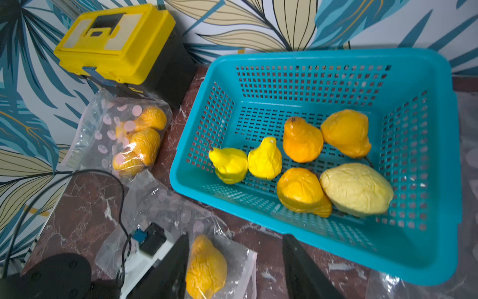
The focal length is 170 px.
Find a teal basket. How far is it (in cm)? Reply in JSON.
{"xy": [336, 245], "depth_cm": 18.6}
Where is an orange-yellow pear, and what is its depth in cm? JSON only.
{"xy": [205, 266], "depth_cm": 27.4}
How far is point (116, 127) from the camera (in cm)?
43.1
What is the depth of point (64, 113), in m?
0.569
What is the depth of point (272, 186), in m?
0.333
